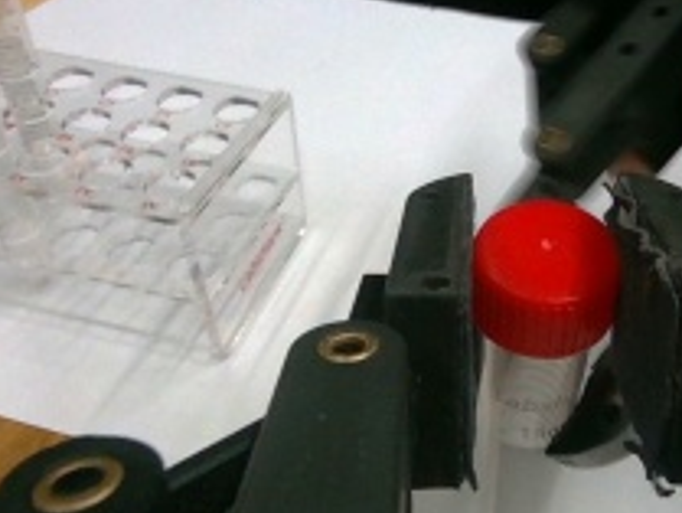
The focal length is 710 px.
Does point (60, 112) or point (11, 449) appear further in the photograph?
point (60, 112)

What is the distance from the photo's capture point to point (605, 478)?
0.233m

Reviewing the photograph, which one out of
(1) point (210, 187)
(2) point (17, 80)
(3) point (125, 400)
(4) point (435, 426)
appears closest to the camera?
(4) point (435, 426)

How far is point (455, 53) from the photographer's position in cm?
44.5

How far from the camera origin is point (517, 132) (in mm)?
379

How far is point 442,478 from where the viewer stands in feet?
0.265

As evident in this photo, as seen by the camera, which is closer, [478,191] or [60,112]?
[60,112]

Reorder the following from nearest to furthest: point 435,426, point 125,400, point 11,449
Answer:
point 435,426 → point 11,449 → point 125,400

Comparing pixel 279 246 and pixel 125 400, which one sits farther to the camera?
pixel 279 246

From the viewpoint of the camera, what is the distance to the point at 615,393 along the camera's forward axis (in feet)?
0.360

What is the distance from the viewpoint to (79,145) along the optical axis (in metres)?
0.271

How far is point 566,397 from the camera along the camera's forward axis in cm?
9.3

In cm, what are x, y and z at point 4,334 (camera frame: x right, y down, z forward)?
(-12.6, 2.9, 30.2)

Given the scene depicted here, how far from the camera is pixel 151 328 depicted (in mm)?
296

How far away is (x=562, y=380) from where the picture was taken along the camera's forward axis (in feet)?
0.293

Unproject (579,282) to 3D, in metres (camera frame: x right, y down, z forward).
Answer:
(0.028, 0.003, 0.082)

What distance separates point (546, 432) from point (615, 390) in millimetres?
13

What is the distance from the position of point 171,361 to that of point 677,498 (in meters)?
0.189

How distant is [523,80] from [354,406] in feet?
1.281

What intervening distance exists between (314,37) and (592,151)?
359 mm

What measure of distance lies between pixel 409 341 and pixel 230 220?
214 millimetres

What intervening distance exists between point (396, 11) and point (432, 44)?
0.053 meters

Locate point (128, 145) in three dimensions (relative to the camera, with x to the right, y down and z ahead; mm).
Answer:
(-74, -40, 270)
